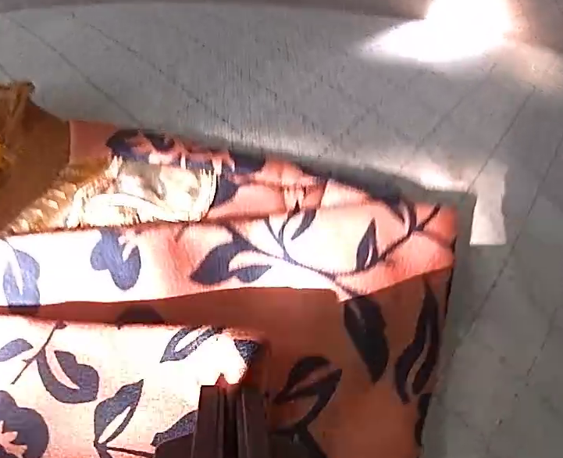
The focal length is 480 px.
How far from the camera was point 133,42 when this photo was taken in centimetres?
28.8

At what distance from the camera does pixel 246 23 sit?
12.44 inches

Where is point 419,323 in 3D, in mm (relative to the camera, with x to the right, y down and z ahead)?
(52, 34, 171)

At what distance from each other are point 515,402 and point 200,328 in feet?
0.451

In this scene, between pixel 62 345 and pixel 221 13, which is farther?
pixel 221 13

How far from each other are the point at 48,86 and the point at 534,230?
0.286 metres

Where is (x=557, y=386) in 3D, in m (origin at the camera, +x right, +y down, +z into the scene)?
(0.129, 0.068, 0.185)

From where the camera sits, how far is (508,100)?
298 mm

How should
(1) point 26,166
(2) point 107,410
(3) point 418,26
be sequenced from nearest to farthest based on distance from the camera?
(2) point 107,410 < (1) point 26,166 < (3) point 418,26

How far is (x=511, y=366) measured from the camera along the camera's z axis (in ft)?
0.618

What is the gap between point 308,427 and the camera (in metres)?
0.146

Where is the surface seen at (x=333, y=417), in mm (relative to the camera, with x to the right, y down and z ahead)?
(18, 61, 148)

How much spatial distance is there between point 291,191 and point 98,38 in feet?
0.616

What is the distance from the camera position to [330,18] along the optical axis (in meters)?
0.336

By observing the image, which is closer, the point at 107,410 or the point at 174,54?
the point at 107,410

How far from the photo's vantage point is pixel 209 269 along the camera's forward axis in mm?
177

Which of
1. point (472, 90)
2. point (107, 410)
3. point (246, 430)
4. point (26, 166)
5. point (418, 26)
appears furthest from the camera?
point (418, 26)

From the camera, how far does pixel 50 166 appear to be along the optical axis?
201 millimetres

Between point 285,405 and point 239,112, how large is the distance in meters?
0.160

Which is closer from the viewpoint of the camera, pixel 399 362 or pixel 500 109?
pixel 399 362

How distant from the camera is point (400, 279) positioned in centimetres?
17.7

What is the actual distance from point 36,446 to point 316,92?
228 millimetres

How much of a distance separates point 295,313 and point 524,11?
0.353 metres
